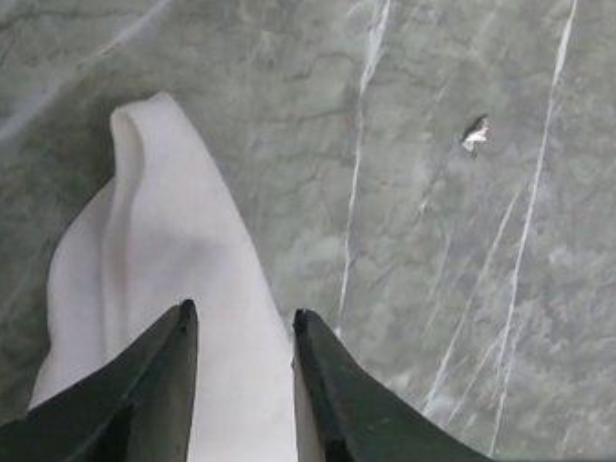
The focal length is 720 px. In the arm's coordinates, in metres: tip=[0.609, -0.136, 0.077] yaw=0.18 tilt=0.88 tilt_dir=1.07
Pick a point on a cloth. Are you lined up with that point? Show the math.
Cloth: at (158, 241)
Where the gripper would land if lowered straight down: (141, 271)
Error right in the picture ≈ 0.004 m
Error up in the picture ≈ 0.007 m
Picture right, in the arm's axes = (cos(yaw), sin(yaw)) = (cos(0.18), sin(0.18)) = (0.984, 0.179)
Picture up, in the arm's axes = (-sin(yaw), cos(yaw)) = (-0.179, 0.984)
Move = error right × picture right + error up × picture up = 0.004 × (0.984, 0.179) + 0.007 × (-0.179, 0.984) = (0.003, 0.008) m
Goal = tip + move = (0.609, -0.136) + (0.003, 0.008) = (0.612, -0.128) m
Length of the move = √(0.003² + 0.008²) = 0.009 m
Lined up (within 0.02 m)? 0.009 < 0.02, so yes
